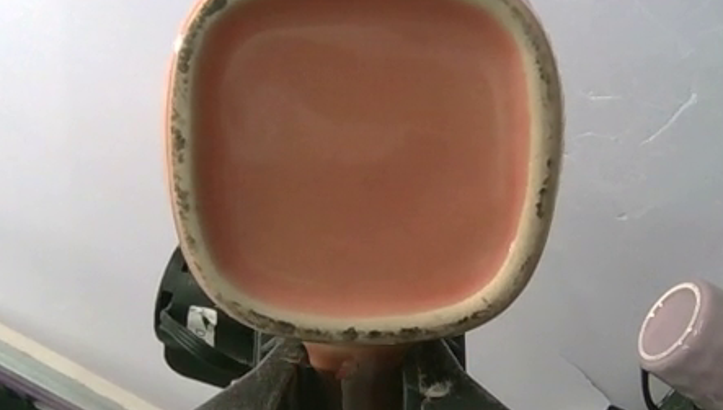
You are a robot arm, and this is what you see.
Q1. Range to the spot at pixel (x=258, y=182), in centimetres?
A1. 9.5 centimetres

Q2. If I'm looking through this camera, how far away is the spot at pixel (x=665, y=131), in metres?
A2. 0.610 metres

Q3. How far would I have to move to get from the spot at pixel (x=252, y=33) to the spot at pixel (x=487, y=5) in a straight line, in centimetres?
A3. 3.0 centimetres

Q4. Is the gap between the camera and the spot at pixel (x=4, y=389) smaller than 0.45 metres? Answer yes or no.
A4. no

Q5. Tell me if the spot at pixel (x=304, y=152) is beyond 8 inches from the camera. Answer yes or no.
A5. no

